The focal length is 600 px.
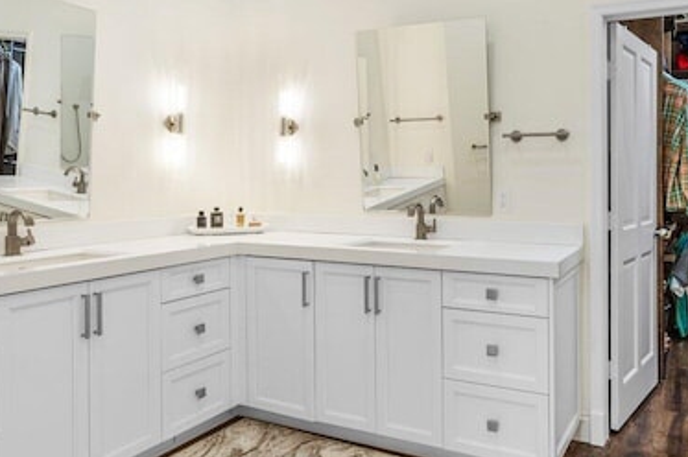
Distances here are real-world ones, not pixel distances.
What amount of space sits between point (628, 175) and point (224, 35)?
9.08 feet

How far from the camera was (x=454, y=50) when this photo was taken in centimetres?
318

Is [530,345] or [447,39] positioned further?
[447,39]

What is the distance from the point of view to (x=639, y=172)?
3.24m

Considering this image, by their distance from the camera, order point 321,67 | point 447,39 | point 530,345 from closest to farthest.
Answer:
point 530,345 < point 447,39 < point 321,67

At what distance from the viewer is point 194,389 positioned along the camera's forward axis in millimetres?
3195

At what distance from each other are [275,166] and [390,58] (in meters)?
1.11

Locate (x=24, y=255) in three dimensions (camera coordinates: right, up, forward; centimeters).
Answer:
(-145, -11, 306)

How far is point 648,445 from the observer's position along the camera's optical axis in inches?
114

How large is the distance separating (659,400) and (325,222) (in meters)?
2.28

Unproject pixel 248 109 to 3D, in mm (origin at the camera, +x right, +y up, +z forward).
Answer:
(-635, 821, 4170)

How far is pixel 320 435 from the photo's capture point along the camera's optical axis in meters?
3.24

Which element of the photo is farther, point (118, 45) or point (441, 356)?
point (118, 45)

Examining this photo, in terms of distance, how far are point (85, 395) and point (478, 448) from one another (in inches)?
65.1

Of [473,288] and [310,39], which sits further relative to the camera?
[310,39]

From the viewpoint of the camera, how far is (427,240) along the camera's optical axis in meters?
3.34

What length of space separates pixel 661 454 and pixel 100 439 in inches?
98.9

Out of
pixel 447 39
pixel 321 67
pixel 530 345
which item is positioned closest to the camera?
pixel 530 345

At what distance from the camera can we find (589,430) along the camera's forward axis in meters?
2.96

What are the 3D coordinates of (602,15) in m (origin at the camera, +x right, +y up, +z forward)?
(1.28, 1.06, 2.75)

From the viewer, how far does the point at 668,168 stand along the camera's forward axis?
406 centimetres

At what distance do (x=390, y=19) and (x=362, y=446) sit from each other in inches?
92.3

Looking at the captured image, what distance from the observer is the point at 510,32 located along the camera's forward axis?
119 inches
